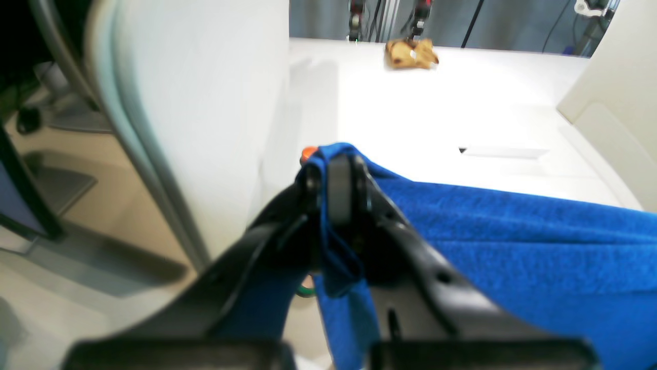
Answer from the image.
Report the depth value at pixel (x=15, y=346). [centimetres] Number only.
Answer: 41.7
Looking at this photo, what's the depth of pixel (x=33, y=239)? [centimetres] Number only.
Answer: 54.3
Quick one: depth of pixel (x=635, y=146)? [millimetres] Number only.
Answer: 689
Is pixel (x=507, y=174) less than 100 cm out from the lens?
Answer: Yep
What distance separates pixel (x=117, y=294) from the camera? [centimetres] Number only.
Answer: 48.0
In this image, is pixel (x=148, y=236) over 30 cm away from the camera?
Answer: Yep
